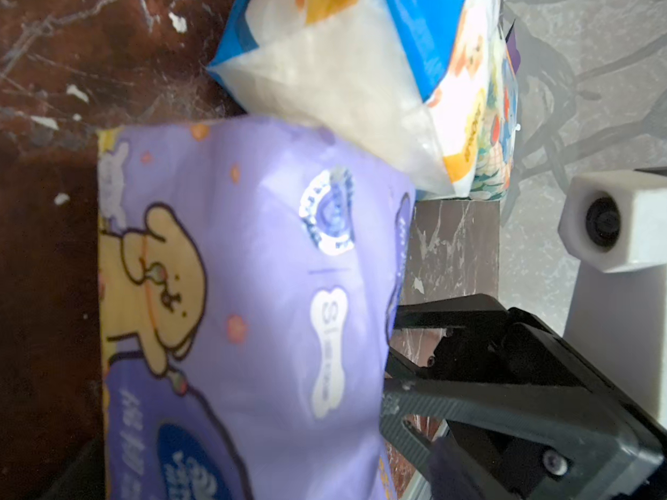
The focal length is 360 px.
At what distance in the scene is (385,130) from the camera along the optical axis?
0.115 metres

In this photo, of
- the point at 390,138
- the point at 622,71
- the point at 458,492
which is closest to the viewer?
the point at 458,492

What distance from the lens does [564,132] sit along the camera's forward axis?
2.131 ft

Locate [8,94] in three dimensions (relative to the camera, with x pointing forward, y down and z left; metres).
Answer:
(0.069, -0.033, 0.073)

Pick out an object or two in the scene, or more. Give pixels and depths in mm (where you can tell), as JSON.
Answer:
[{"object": "blue-and-white pack", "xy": [348, 44], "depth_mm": 98}, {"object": "purple pack", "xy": [248, 349]}]

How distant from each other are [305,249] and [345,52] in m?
0.060

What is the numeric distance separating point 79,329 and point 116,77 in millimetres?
65

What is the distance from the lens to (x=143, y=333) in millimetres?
69

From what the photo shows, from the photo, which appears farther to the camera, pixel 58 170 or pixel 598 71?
pixel 598 71

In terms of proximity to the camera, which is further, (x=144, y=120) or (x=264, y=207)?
(x=144, y=120)

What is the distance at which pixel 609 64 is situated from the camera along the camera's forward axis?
0.613m

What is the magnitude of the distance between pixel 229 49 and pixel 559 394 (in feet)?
0.516

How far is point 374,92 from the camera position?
0.107 metres

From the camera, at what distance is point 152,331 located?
0.068 m

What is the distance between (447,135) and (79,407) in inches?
5.09

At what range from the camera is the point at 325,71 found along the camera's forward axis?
10.4cm

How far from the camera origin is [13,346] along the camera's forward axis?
71 millimetres

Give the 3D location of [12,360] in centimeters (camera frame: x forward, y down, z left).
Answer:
(7.1, 2.4, 7.4)
